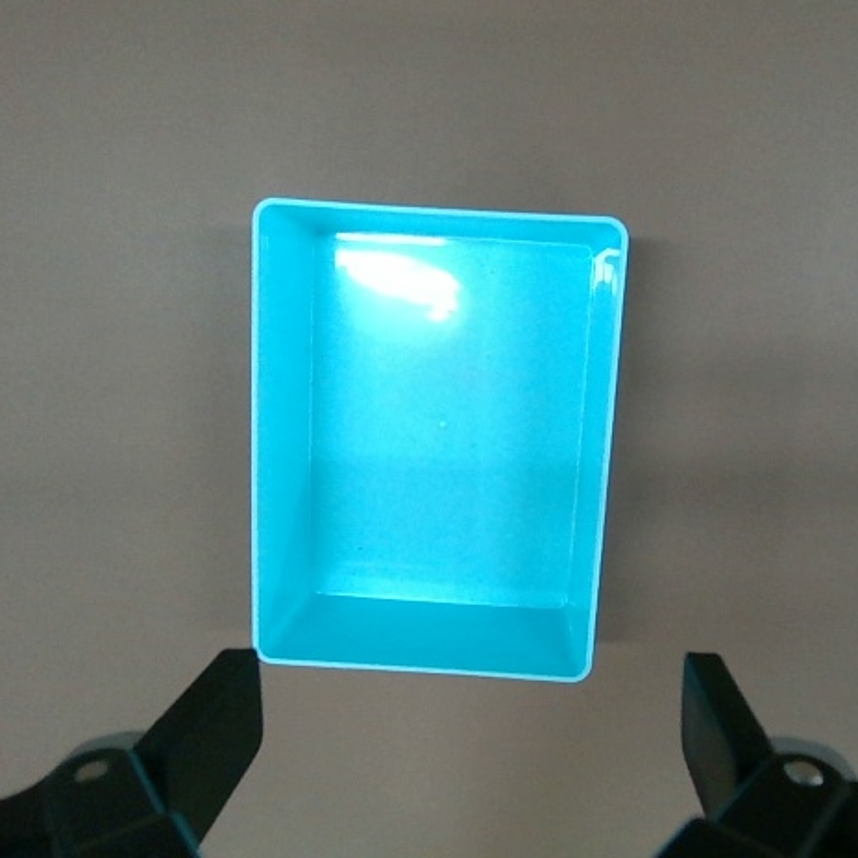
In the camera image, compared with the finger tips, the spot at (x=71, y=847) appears lower.
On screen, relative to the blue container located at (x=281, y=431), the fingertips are lower.
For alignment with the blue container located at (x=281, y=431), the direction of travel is left.
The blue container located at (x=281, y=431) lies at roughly 52 centimetres from the camera.
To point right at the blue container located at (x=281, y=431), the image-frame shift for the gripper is up.
